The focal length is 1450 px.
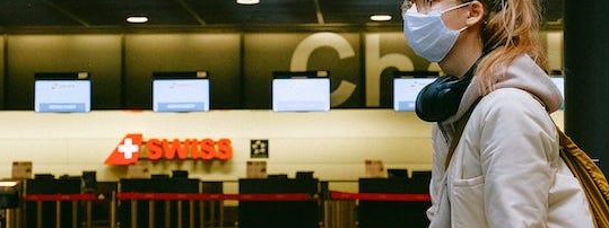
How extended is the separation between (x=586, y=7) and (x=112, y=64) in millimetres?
14901

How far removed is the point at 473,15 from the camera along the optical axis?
2.71m

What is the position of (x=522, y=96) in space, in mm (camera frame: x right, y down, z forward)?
(371, -30, 2512)

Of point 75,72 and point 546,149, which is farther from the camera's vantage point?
point 75,72

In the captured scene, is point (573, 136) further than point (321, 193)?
No

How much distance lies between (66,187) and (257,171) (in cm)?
331

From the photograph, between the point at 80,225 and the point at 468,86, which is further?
the point at 80,225

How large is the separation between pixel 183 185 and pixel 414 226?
116 inches

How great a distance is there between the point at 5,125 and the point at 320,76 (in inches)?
192

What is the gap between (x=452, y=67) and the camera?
108 inches

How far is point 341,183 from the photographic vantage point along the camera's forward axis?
22.1 m

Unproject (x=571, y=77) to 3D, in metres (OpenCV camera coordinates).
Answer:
(1.42, -0.20, 7.87)

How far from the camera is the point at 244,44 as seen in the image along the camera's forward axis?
22.1m

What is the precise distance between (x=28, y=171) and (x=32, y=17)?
2.66m

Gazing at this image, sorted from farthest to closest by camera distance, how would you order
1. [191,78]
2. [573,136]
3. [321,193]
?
[191,78]
[321,193]
[573,136]

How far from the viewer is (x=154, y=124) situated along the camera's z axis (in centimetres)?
2206

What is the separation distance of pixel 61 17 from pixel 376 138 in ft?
17.2

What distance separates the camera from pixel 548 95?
2.59m

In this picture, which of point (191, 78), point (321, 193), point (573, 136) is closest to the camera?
point (573, 136)

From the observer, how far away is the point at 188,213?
19.6m

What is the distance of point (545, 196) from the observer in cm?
248

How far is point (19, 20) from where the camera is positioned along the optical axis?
2037 cm

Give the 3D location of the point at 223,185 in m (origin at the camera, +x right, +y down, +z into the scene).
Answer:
(-1.20, 1.06, 21.50)
